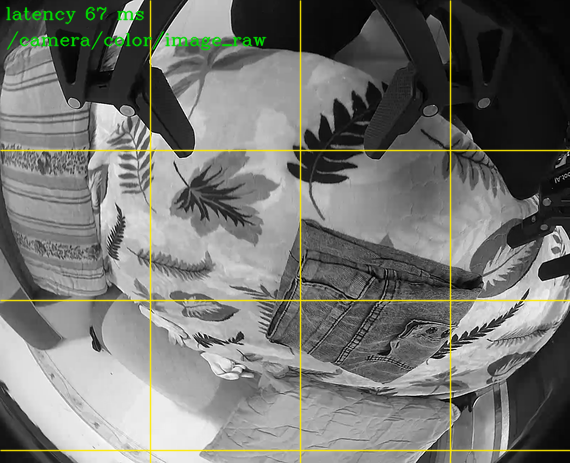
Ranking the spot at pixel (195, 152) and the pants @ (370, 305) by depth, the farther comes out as the spot at pixel (195, 152).
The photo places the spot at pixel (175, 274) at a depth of 39 cm.
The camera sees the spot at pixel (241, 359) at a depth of 45 cm.
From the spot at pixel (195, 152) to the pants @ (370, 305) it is 26 cm.
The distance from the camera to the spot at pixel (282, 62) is 18 cm.
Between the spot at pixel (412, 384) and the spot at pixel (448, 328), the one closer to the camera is the spot at pixel (448, 328).
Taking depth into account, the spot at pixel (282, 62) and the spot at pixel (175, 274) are 40 cm apart.
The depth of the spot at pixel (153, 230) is 35 cm.
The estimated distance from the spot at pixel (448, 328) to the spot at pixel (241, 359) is 46 cm.
